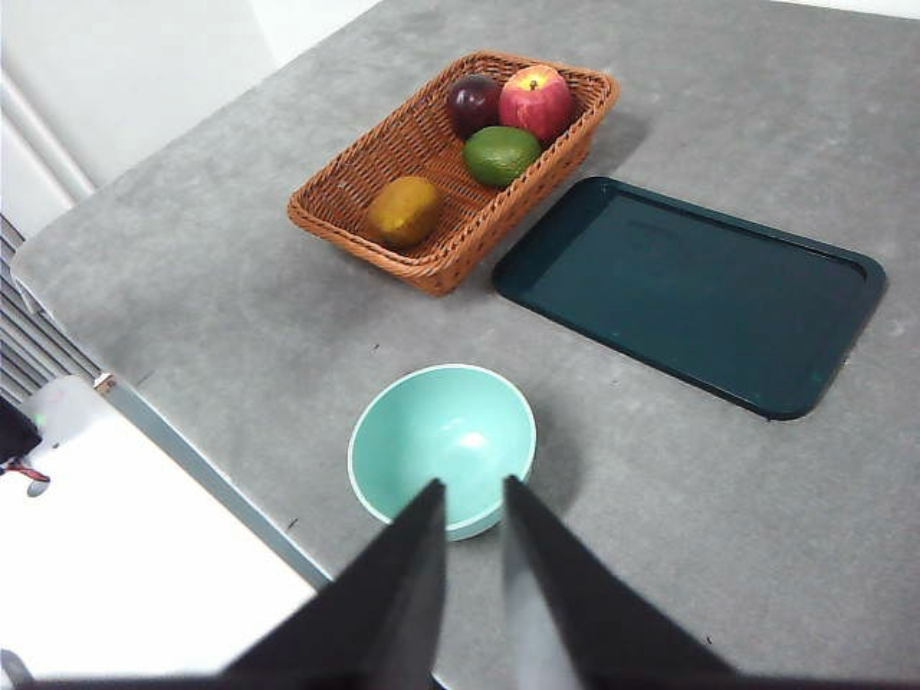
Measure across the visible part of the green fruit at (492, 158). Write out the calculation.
Real size ≈ 6.1 cm
Opposite edges: (473, 177), (523, 130)
Size in the image = sqrt((523 - 473)^2 + (177 - 130)^2) = 69 px
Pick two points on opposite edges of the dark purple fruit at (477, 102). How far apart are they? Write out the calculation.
Real size ≈ 4.9 cm
Opposite edges: (450, 112), (498, 96)
Size in the image = sqrt((498 - 450)^2 + (112 - 96)^2) = 51 px
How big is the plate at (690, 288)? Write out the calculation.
Real size ≈ 27.0 cm
Opposite edges: (542, 216), (850, 352)
Size in the image = sqrt((850 - 542)^2 + (352 - 216)^2) = 337 px
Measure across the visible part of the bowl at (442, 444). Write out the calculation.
Real size ≈ 11.6 cm
Opposite edges: (355, 424), (531, 472)
Size in the image = sqrt((531 - 355)^2 + (472 - 424)^2) = 182 px
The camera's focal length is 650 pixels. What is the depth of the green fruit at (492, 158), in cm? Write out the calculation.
Distance = focal length * real size / size in the image = 650 * 6.1 / 69 = 57.5 cm
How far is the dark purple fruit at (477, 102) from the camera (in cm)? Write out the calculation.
Distance = focal length * real size / size in the image = 650 * 4.9 / 51 = 62.5 cm
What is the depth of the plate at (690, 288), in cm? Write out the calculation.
Distance = focal length * real size / size in the image = 650 * 27.0 / 337 = 52.1 cm
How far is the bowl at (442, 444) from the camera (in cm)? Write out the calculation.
Distance = focal length * real size / size in the image = 650 * 11.6 / 182 = 41.4 cm
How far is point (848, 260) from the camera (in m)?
0.486
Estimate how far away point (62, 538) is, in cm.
48.1
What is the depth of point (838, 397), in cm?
42.7
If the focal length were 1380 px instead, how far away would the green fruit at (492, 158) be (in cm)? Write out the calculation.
Distance = focal length * real size / size in the image = 1380 * 6.1 / 69 = 122.0 cm
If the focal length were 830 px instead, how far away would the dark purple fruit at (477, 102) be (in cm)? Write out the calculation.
Distance = focal length * real size / size in the image = 830 * 4.9 / 51 = 79.7 cm
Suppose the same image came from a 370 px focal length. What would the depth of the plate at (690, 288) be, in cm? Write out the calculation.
Distance = focal length * real size / size in the image = 370 * 27.0 / 337 = 29.6 cm
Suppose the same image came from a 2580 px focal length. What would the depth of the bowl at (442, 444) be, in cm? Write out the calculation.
Distance = focal length * real size / size in the image = 2580 * 11.6 / 182 = 164.4 cm
